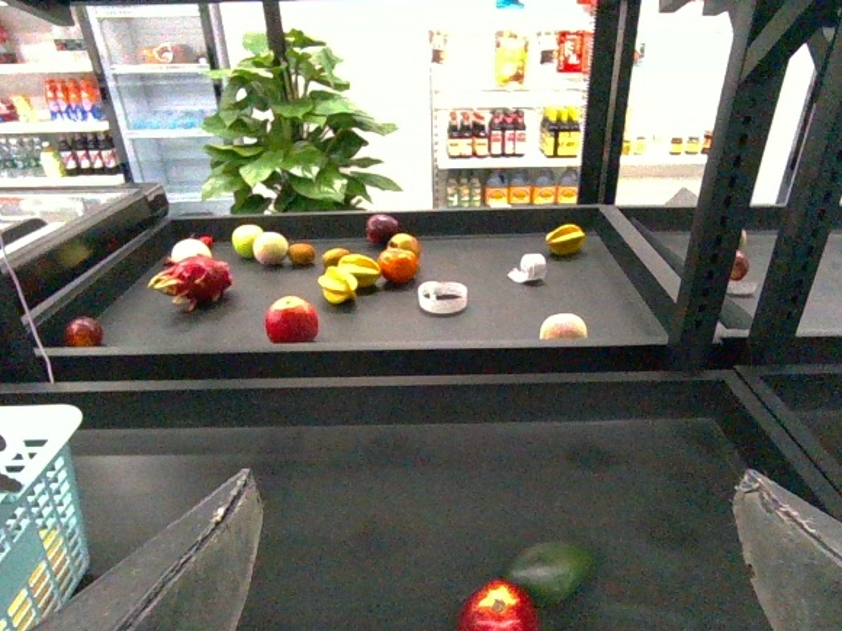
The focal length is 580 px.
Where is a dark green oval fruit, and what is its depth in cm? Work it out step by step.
Position in the image: (550, 569)
Edges: (530, 549), (577, 589)
Size in the image = sqrt((577 - 530)**2 + (589 - 549)**2) = 62 px
Physical size ~ 5.9 cm
Distance = focal length * physical size / size in the image = 580 * 5.9 / 62 = 55.2 cm
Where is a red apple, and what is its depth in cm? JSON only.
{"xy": [498, 630], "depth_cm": 49.2}
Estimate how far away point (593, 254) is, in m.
1.41
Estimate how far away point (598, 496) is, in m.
0.71
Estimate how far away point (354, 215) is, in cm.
157.1
